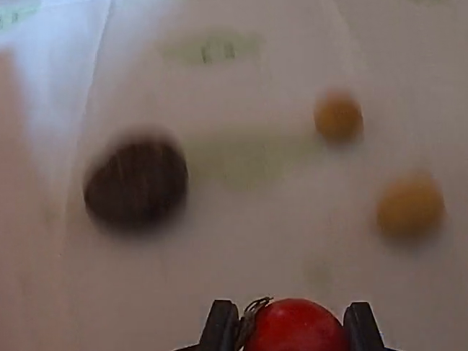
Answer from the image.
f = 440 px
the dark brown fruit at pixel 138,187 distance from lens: 16.1cm
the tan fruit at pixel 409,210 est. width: 2.8cm
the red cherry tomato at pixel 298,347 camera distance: 10.0cm
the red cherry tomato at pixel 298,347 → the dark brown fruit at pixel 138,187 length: 9.4cm
